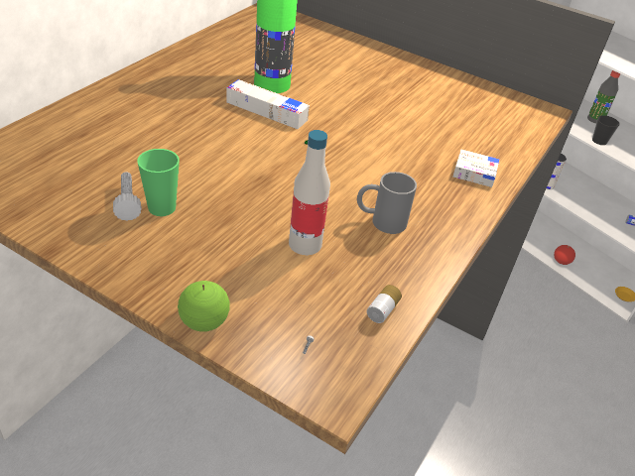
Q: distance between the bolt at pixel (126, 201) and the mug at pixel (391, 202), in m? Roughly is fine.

0.5

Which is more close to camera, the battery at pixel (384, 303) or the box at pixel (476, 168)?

battery

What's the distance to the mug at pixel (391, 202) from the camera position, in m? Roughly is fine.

1.2

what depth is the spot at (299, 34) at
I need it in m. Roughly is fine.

1.8

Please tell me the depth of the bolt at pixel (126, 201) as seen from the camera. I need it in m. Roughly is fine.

1.2

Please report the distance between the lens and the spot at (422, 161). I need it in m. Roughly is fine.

1.4

